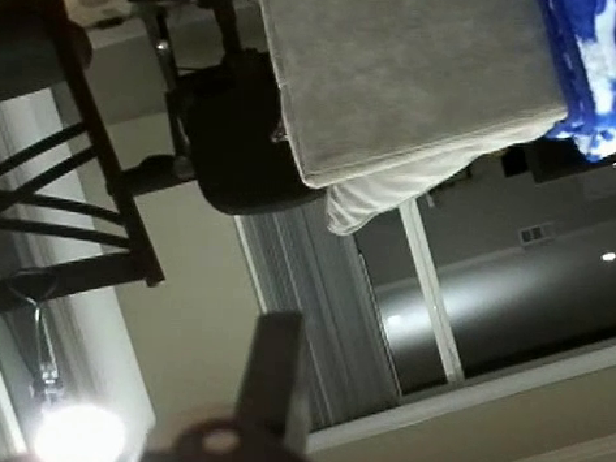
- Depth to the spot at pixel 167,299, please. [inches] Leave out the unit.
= 162.2
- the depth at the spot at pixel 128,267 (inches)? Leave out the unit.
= 61.8
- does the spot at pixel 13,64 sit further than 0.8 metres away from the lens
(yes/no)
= yes
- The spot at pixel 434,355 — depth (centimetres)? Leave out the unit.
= 436.9
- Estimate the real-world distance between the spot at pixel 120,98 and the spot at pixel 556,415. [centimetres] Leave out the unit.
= 241.2
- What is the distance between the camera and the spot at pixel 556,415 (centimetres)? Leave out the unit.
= 421.6
